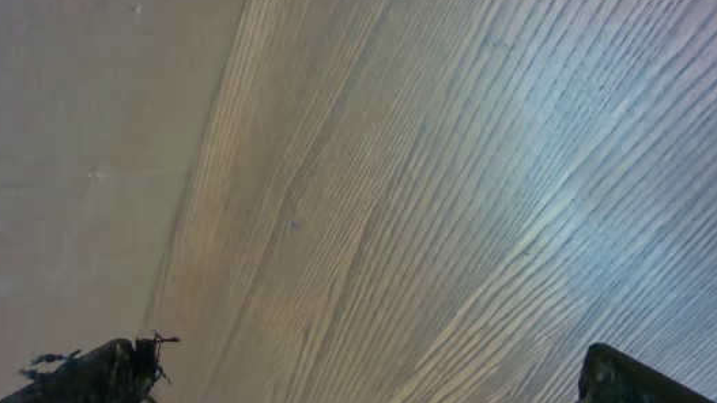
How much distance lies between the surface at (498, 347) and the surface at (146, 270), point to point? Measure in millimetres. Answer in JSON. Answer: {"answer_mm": 510}
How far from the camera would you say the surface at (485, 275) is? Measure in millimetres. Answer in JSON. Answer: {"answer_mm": 370}
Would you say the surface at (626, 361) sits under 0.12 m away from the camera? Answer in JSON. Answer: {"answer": true}
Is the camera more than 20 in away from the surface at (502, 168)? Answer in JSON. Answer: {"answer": false}
